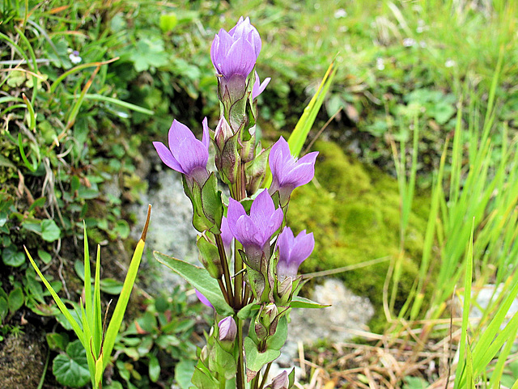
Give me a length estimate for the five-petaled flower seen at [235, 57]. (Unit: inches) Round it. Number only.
1

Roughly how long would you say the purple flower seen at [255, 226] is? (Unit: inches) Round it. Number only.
1

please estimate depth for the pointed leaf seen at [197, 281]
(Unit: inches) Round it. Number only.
8

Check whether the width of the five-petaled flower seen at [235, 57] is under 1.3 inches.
Yes.

